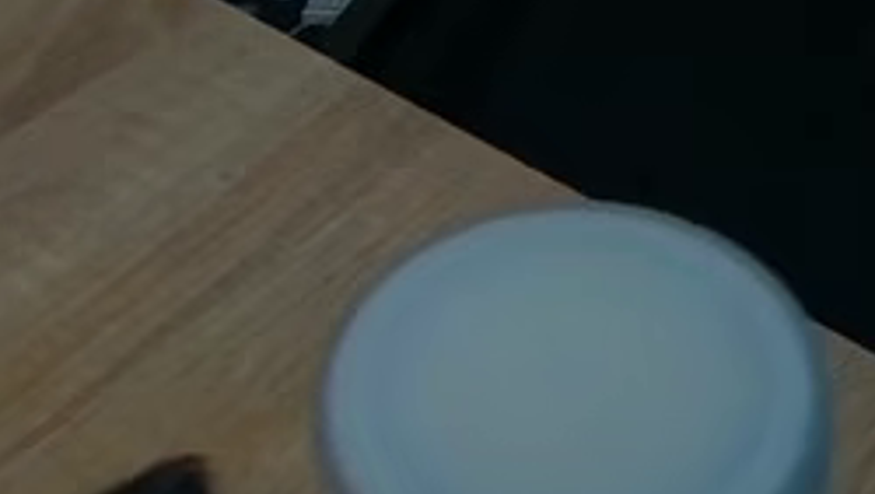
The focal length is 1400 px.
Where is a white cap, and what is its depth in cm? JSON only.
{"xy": [575, 404], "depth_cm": 9.5}
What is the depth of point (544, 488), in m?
0.090
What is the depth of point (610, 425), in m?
0.093
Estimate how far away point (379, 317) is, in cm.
10.3
